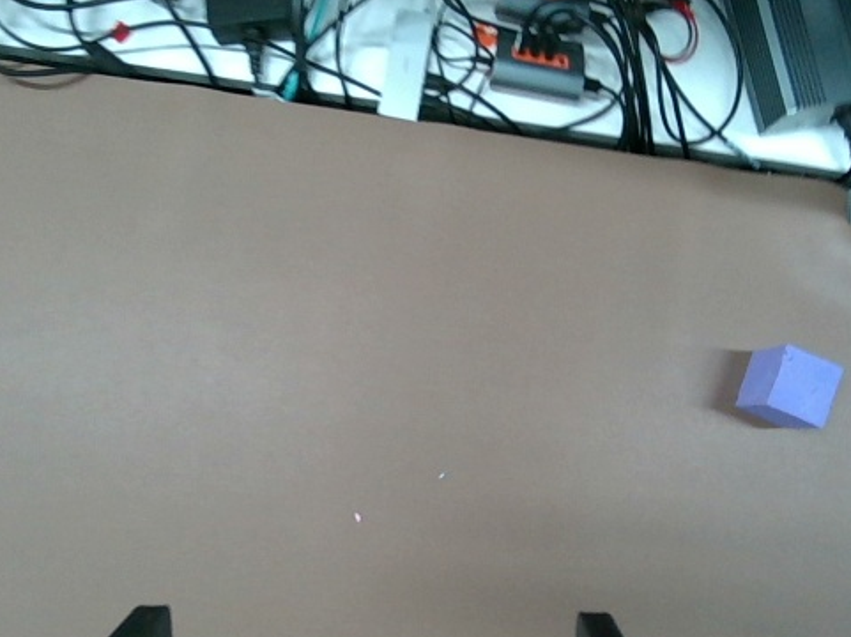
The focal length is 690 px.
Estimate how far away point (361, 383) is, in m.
0.67
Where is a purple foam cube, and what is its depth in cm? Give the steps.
Location: (791, 384)
Opposite edges: (777, 425), (801, 351)
Span in the image = sqrt((801 - 777)^2 + (425 - 351)^2) = 78 px
Real span ≈ 7.5 cm
Depth = focal length * real span / span in the image = 690 * 7.5 / 78 = 66.3 cm
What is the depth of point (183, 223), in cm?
66.7
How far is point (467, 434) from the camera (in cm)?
67.3
